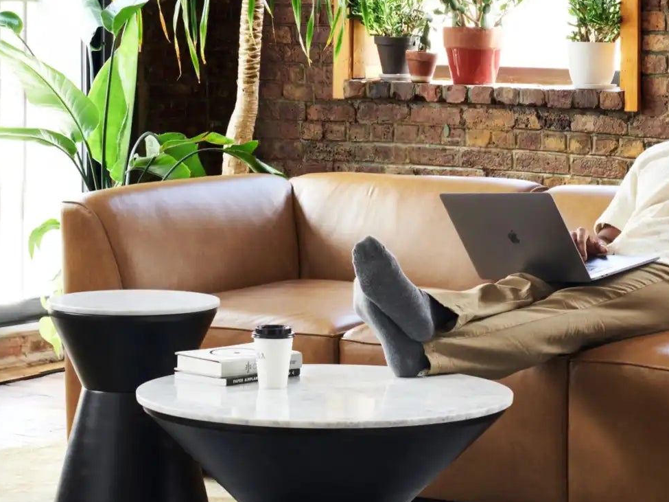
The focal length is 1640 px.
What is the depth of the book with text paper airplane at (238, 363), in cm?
318.2
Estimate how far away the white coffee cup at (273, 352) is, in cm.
313.3
